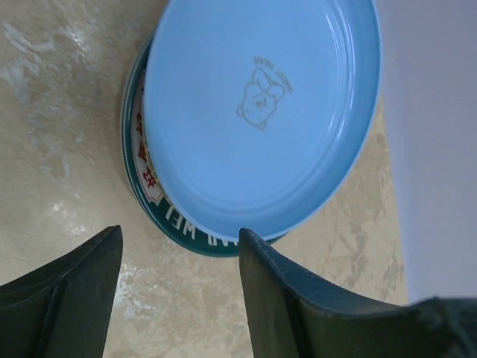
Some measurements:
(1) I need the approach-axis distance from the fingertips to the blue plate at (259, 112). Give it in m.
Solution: 0.110
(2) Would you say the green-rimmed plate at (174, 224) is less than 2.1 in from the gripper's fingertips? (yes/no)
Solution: No.
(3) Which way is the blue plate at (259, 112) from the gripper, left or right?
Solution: right
